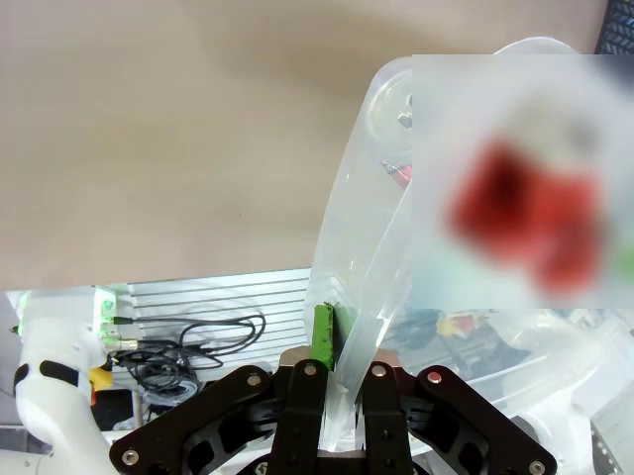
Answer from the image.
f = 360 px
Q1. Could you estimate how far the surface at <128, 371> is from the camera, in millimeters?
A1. 636 millimetres.

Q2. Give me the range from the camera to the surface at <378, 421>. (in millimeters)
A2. 87 millimetres.

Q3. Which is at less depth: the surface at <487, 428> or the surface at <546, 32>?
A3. The surface at <487, 428>.

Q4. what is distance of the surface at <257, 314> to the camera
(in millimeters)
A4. 685 millimetres.

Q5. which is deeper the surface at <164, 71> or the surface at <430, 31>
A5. The surface at <430, 31>.

